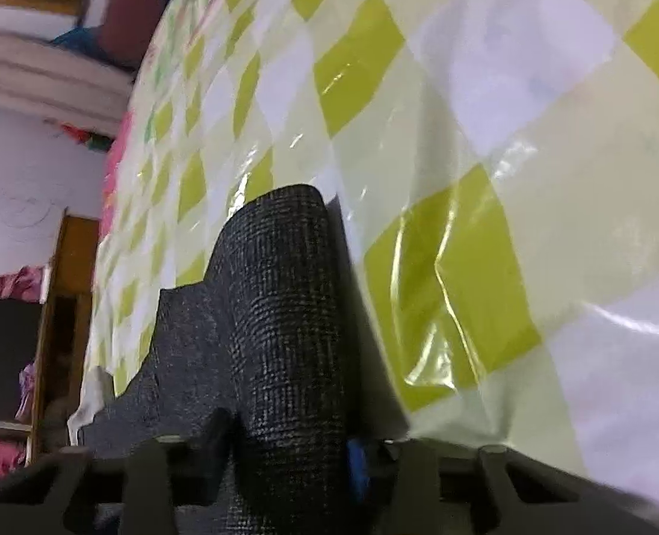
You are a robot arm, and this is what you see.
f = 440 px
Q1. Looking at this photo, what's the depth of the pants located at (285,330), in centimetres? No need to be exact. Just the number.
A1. 13

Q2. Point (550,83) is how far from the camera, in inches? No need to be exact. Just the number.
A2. 4

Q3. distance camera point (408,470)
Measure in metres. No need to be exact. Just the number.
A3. 0.08

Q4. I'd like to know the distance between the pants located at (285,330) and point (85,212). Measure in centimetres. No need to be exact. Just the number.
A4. 252

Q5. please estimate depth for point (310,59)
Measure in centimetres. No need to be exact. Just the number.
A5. 22

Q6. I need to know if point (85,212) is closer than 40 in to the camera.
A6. No

